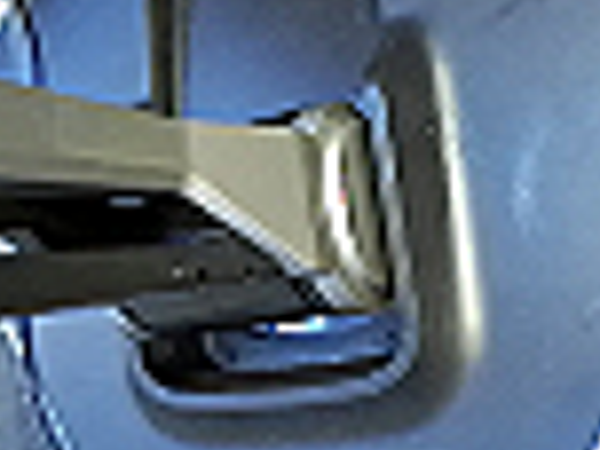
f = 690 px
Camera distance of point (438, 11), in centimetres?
Around 43.8cm.
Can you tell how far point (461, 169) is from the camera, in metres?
0.416m from the camera.
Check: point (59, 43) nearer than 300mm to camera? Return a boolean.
false
